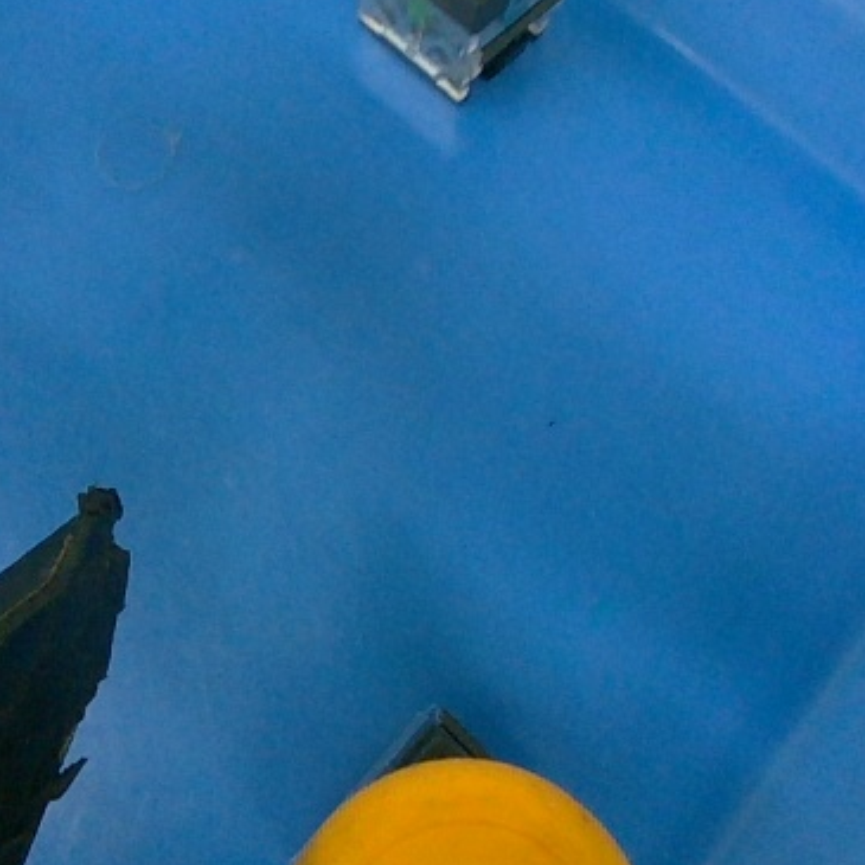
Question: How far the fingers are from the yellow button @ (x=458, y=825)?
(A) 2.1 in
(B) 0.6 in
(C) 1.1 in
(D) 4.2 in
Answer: C

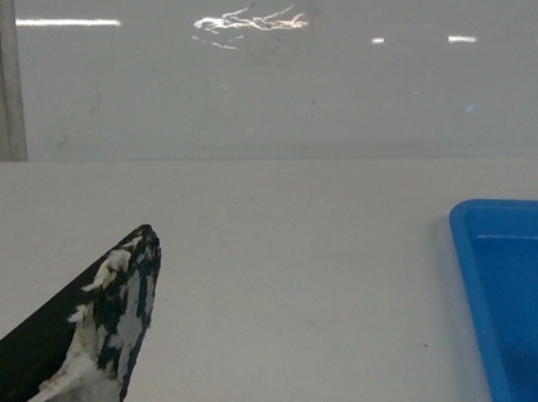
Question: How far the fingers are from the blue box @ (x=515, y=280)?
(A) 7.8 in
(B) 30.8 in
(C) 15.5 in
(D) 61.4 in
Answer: C

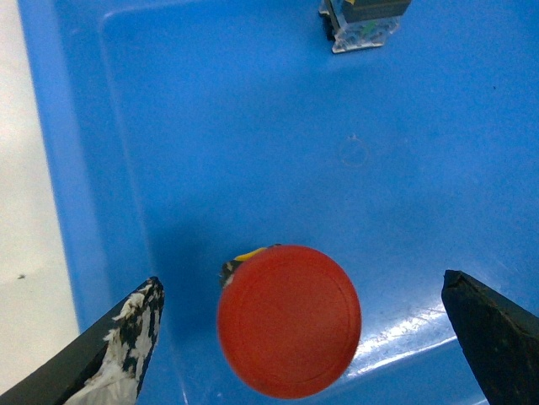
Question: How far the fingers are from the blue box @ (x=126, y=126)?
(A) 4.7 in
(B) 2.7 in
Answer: A

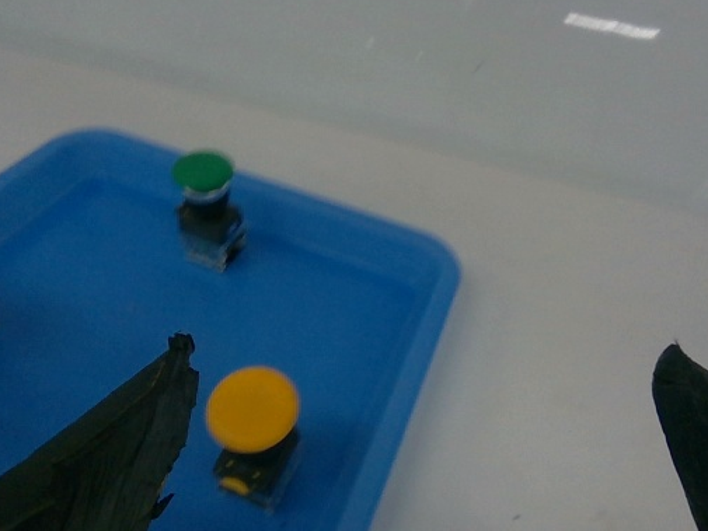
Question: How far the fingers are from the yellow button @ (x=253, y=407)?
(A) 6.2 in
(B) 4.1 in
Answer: A

